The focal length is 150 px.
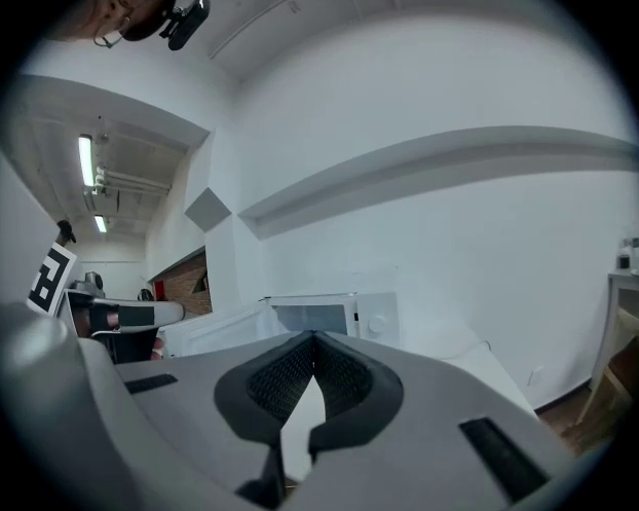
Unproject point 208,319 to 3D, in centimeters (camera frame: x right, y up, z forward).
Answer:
(-28.6, -16.5, 33.3)

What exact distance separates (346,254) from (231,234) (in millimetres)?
651

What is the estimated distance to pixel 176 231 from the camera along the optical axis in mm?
1487

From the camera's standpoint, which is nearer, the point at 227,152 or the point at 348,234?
the point at 348,234

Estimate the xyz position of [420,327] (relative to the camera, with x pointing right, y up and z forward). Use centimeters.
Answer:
(42.4, -30.4, 55.3)

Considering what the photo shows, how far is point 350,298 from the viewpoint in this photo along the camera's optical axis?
0.401 m

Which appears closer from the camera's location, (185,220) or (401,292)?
(401,292)

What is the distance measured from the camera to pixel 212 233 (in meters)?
0.940

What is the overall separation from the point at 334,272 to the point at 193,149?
140.1 cm

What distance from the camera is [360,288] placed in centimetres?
67.8

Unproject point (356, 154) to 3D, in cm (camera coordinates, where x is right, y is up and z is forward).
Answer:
(14.3, 38.3, 52.0)

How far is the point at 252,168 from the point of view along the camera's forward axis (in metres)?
0.786

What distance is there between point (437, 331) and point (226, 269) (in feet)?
3.653

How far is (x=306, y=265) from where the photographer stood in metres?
0.805

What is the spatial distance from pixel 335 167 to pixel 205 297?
1.690 m

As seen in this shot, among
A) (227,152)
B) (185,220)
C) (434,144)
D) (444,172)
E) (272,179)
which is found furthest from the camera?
(185,220)

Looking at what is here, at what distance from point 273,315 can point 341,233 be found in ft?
1.513

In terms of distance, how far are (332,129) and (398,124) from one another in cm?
27.5

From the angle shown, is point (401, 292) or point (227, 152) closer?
point (401, 292)

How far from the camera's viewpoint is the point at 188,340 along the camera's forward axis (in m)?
0.269

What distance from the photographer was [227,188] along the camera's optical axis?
31.72 inches

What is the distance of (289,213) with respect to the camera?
0.863 metres

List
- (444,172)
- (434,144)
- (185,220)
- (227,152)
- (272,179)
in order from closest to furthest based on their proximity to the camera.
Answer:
(434,144) → (444,172) → (272,179) → (227,152) → (185,220)
